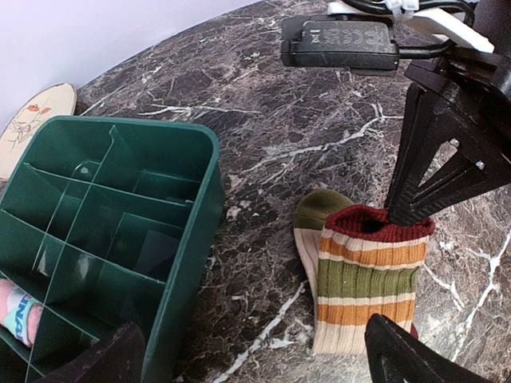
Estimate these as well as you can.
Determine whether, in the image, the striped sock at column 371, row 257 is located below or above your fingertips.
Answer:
In the image, the striped sock at column 371, row 257 is above the fingertips.
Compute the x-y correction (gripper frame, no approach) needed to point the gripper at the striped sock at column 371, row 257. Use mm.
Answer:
Shift 81 mm right and 22 mm down.
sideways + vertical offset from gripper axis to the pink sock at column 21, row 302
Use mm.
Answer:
Go 215 mm left and 81 mm down.
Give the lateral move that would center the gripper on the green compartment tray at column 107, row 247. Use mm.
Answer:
About 151 mm left.
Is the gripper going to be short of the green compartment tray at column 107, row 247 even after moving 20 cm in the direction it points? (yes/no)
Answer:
No.
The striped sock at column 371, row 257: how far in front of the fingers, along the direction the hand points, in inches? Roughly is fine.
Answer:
Roughly 3 in ahead of the tips.
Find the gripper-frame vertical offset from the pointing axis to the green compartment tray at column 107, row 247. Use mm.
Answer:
Go 70 mm down.
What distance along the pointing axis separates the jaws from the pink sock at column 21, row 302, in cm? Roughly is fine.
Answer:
Approx. 6 cm.
